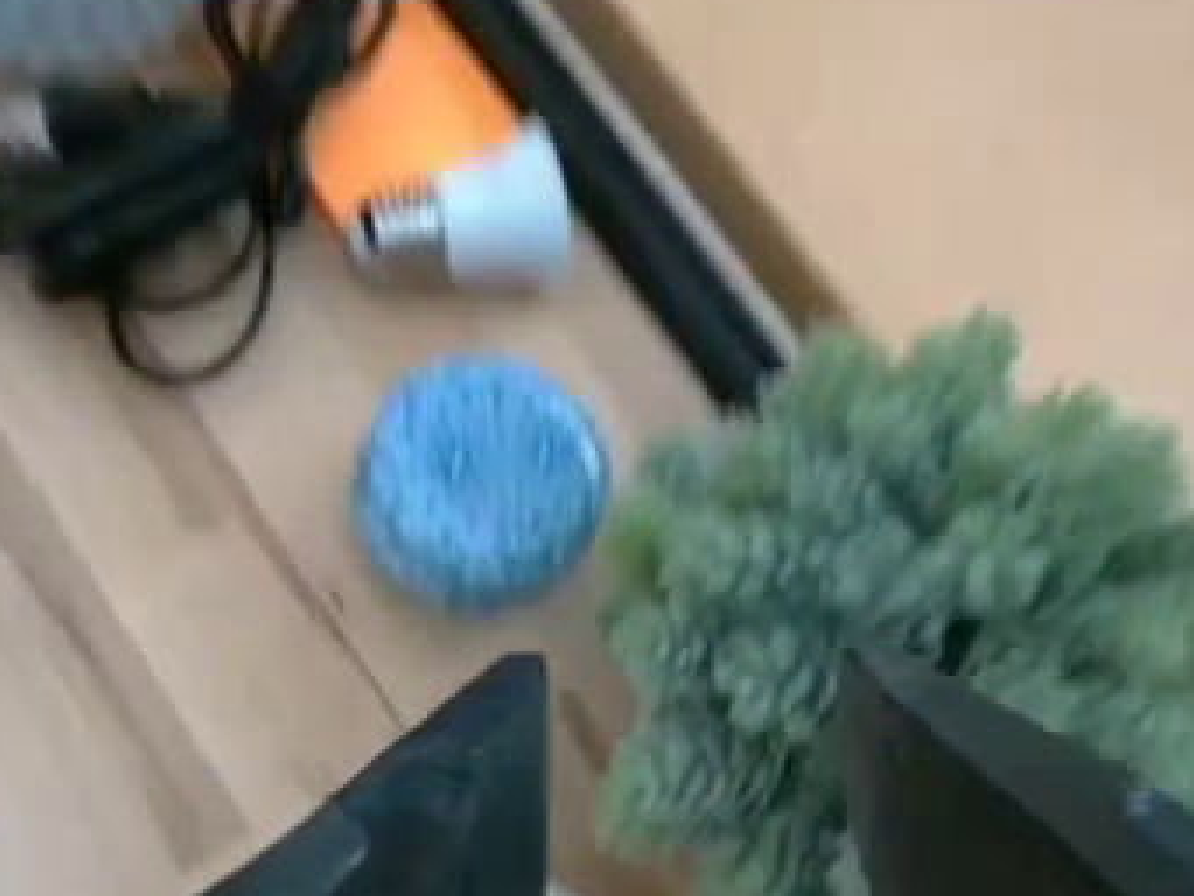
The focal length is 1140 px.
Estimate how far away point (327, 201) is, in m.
0.33
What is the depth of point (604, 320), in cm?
35.8
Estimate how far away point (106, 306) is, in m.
0.29
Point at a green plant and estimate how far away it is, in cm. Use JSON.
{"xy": [894, 509], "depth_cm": 21.3}
